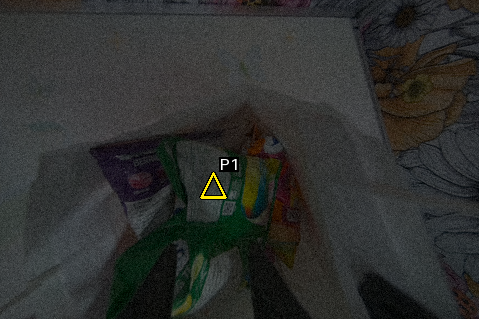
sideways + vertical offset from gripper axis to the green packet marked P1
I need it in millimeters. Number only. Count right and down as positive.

(1, -3)

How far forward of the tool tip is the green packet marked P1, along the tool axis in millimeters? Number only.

52

